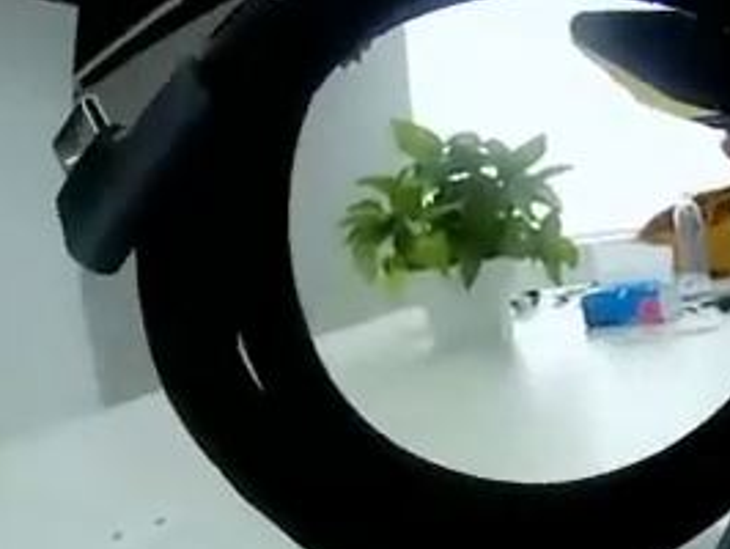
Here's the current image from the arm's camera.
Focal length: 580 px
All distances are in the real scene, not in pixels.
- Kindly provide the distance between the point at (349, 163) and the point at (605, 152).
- Roughly 1074 mm.
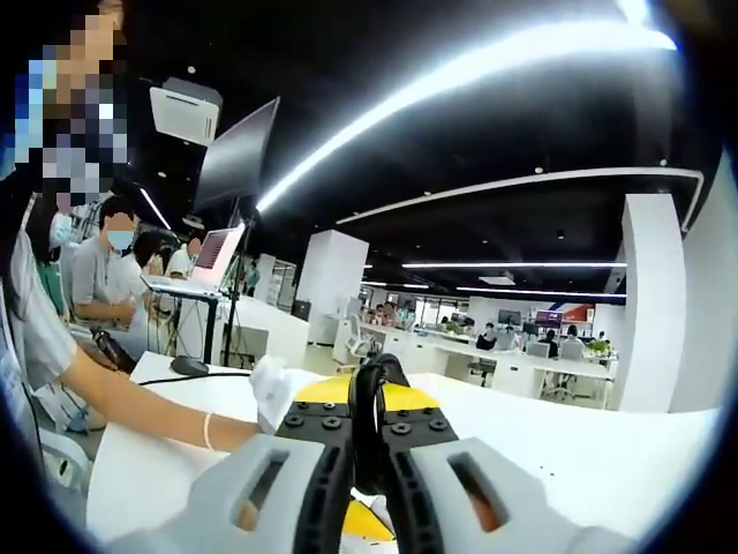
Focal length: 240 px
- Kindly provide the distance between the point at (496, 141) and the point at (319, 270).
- Roughly 3927 mm.
